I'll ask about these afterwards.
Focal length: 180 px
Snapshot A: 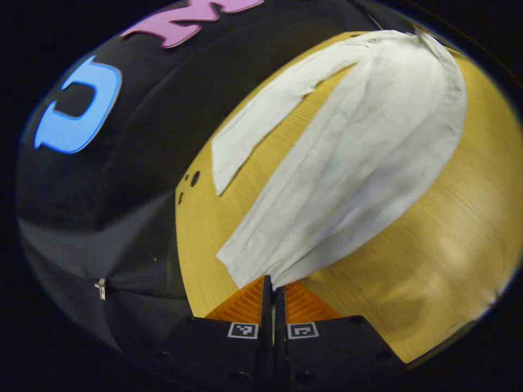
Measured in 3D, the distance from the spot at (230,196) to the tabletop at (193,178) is 256 millimetres.
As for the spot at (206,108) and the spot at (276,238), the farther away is the spot at (206,108).
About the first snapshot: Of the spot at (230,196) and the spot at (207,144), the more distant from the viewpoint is the spot at (207,144).
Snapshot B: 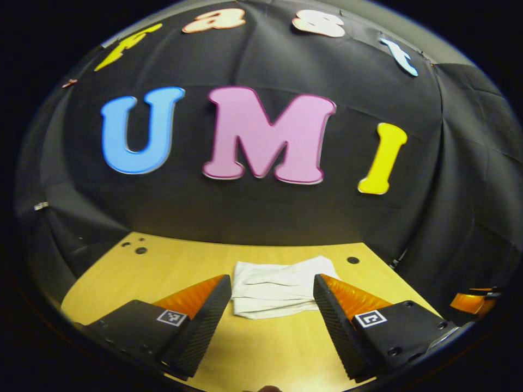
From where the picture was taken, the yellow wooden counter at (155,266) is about 479 millimetres away.
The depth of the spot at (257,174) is 475 millimetres.
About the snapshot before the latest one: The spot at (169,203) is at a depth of 643 millimetres.
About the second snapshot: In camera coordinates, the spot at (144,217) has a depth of 550 millimetres.
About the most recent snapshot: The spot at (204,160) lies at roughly 452 millimetres from the camera.
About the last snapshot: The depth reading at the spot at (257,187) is 500 millimetres.
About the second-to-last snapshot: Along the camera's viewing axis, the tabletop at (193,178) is 498 millimetres out.
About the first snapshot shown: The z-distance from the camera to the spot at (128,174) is 456 millimetres.
